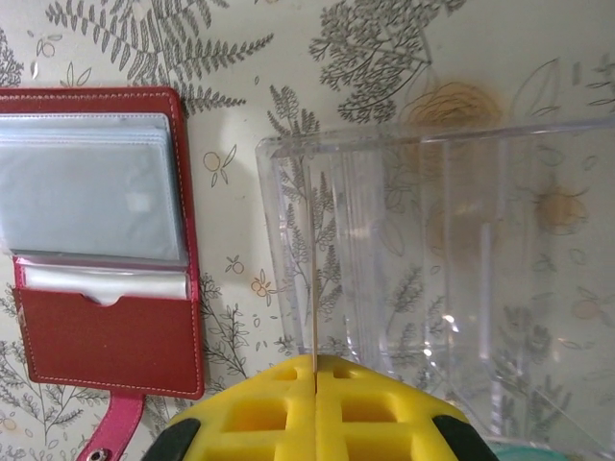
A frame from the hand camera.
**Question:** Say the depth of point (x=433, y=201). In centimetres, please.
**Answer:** 16 centimetres from the camera.

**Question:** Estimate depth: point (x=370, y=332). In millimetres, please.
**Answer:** 182 millimetres.

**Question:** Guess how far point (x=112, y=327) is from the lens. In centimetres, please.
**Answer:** Around 20 centimetres.

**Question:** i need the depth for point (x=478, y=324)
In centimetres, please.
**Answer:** About 17 centimetres from the camera.

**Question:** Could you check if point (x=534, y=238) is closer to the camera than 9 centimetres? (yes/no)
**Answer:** No

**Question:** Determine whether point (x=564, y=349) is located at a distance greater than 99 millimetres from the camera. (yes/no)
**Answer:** Yes

